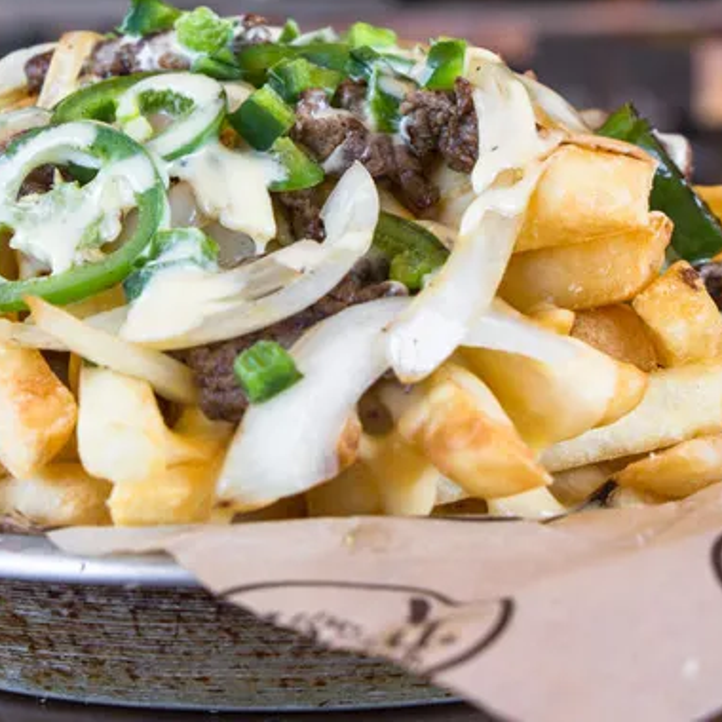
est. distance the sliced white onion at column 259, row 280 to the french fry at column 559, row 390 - 61 millimeters
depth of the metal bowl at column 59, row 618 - 506 millimeters
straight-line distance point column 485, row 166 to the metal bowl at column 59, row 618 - 122 millimeters
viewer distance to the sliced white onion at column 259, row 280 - 528 millimeters
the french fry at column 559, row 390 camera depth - 514 millimeters
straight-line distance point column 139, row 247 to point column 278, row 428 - 52 millimeters
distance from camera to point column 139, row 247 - 532 millimeters
